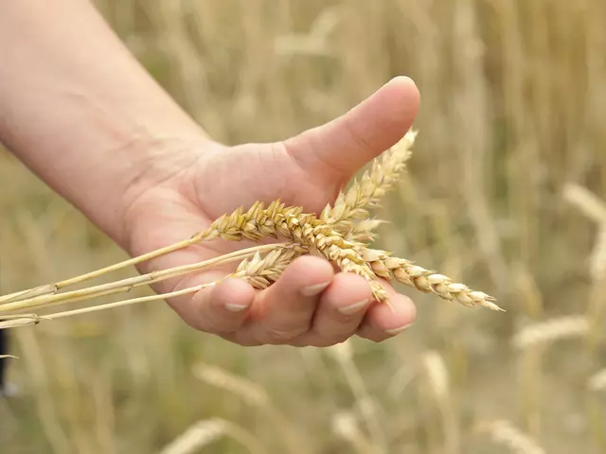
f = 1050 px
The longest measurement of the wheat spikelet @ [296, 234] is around 8.1cm.
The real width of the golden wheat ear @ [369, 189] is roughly 1.5cm.
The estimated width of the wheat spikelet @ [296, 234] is 1.5cm.
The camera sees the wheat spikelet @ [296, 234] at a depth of 46.6cm.
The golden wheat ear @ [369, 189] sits 49.7cm from the camera.
